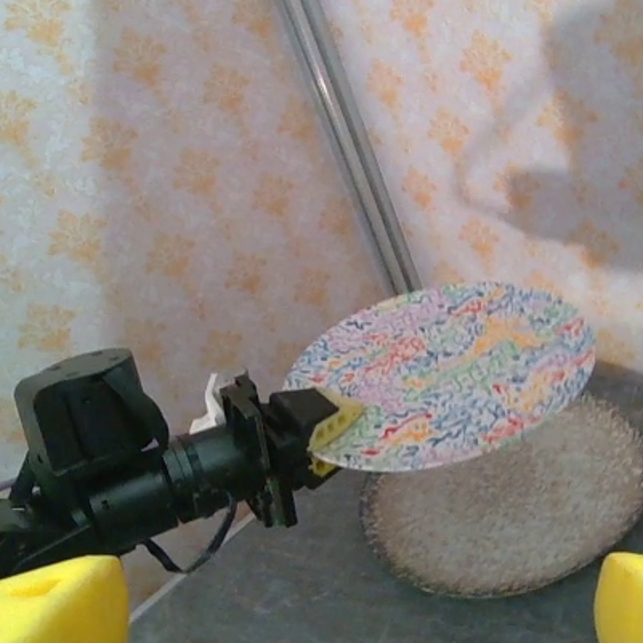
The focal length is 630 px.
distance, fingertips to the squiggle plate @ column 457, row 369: 412 millimeters
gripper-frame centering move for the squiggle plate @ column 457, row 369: 77 millimeters right / 160 millimeters down
